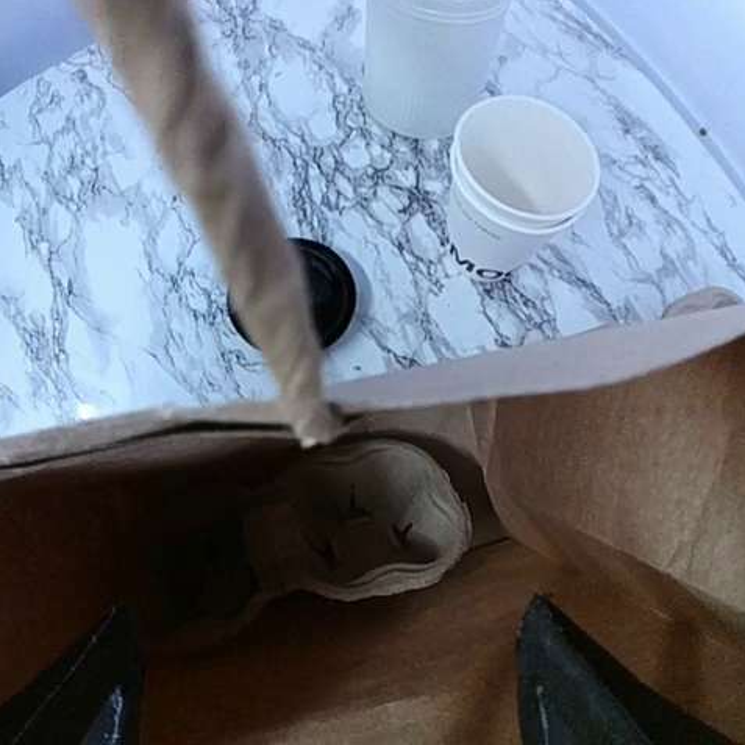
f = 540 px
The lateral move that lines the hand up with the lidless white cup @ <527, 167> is 13.6 cm right.
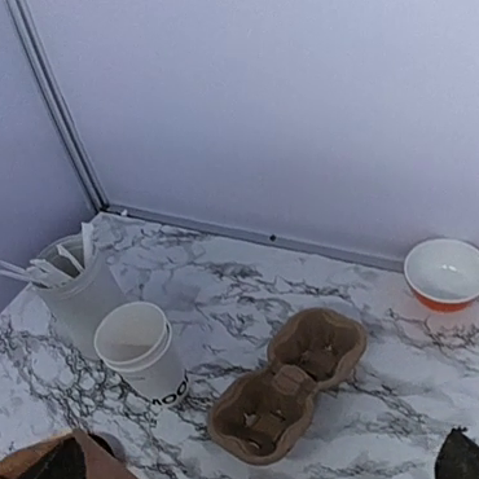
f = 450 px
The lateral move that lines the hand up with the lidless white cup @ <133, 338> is 14.5 cm left.
